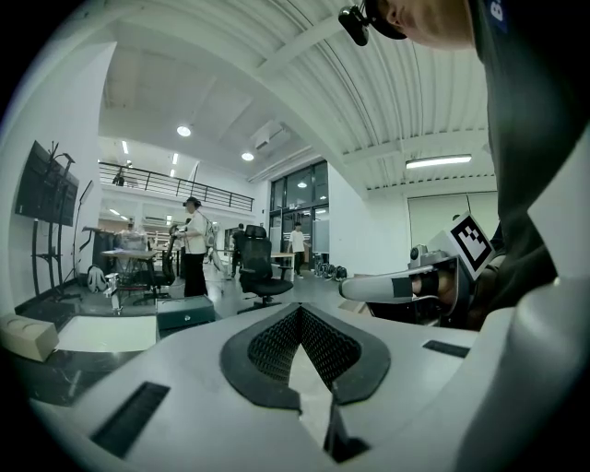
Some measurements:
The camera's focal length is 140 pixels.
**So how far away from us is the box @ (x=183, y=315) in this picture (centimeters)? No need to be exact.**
Roughly 41 centimeters from the viewpoint.

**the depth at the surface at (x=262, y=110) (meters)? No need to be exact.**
Around 3.59 meters.

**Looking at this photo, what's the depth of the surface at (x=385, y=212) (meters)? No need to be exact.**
It's roughly 3.43 meters from the lens.

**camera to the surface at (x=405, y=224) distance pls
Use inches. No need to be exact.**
Roughly 122 inches.

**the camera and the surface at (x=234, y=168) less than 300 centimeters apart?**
No

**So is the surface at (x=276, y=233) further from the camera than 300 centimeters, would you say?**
Yes

